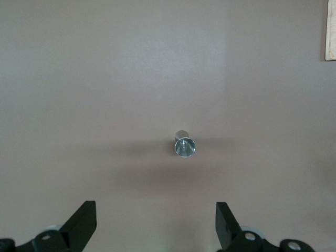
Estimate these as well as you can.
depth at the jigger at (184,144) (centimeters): 48.2
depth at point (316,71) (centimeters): 57.4
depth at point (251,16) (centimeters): 54.2
